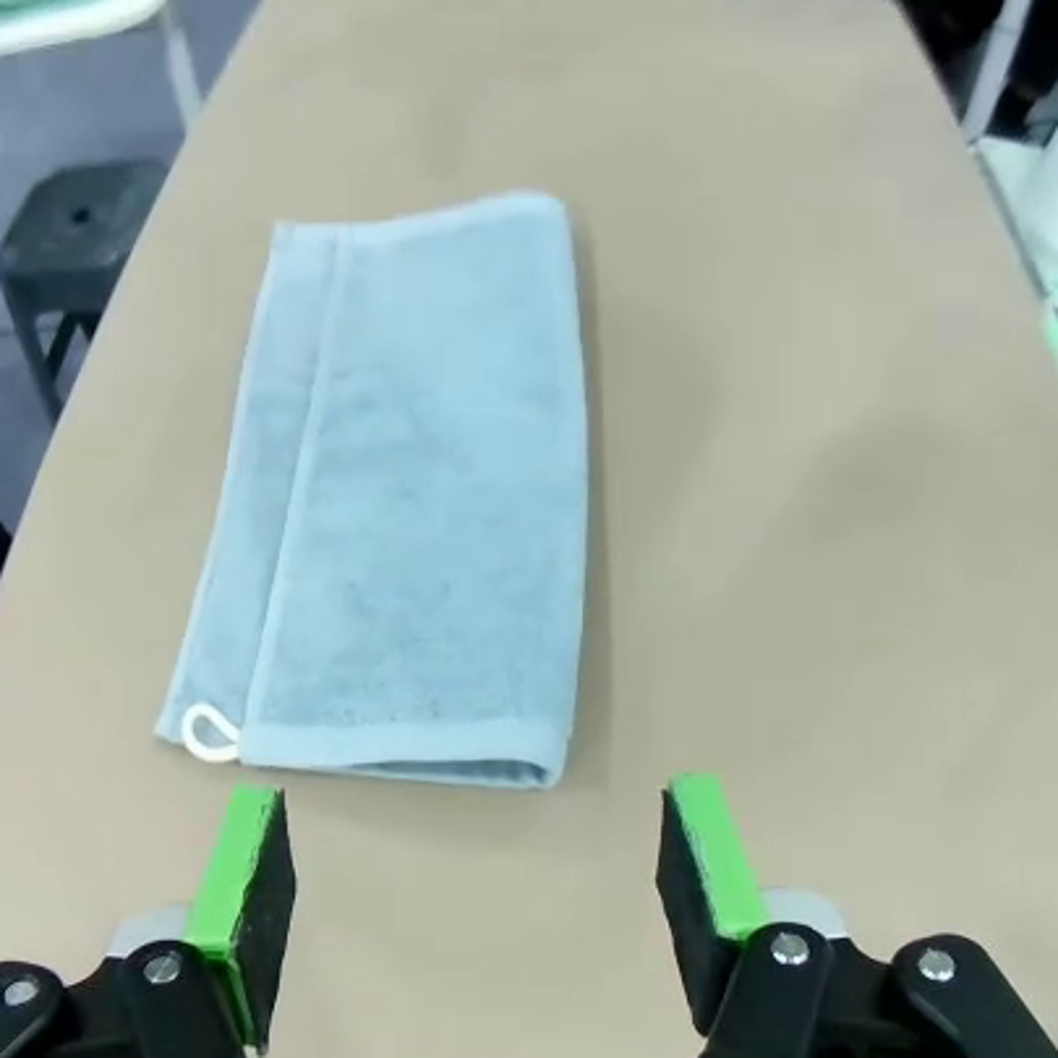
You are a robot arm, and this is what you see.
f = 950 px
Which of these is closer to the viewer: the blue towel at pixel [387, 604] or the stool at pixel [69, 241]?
The blue towel, by the look of it.
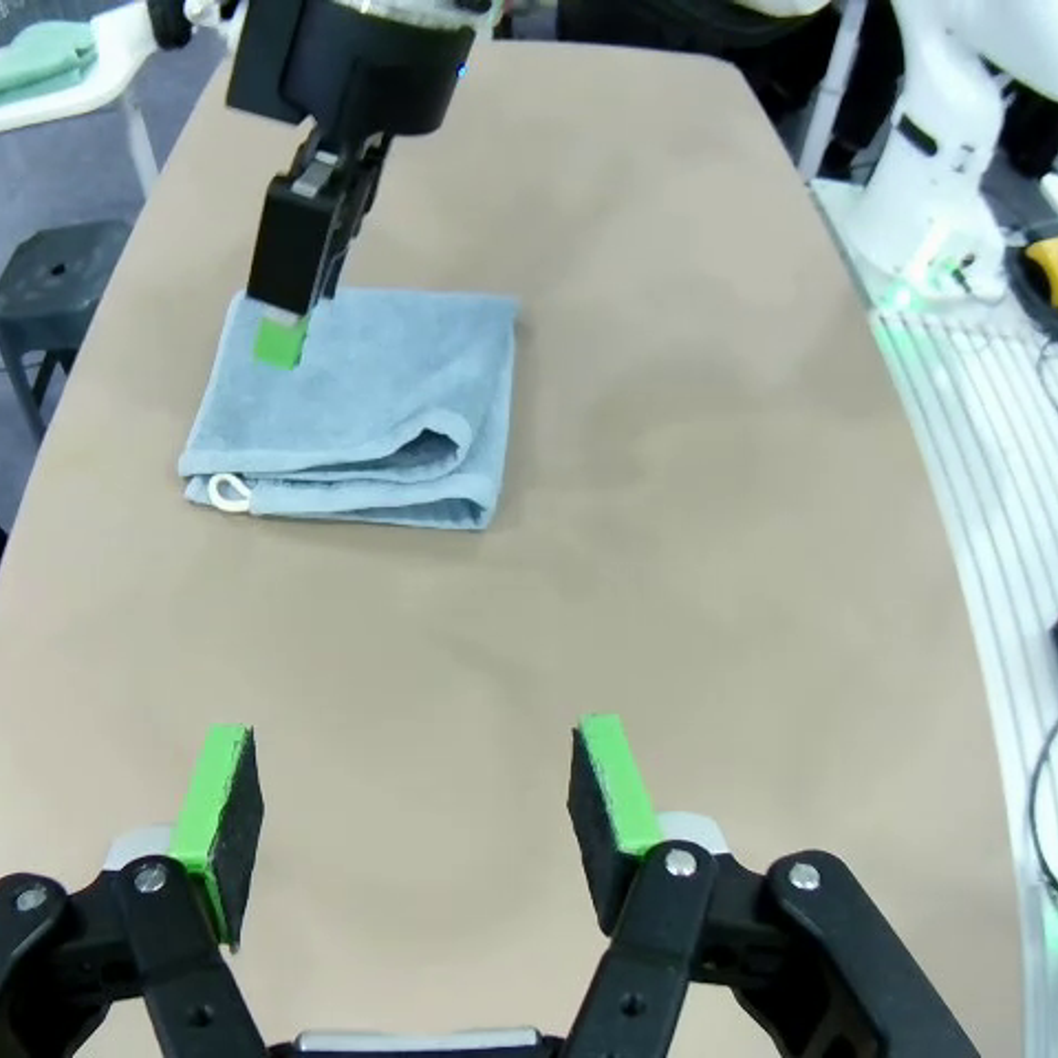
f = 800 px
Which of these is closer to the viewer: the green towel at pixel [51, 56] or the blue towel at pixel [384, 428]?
The blue towel, by the look of it.
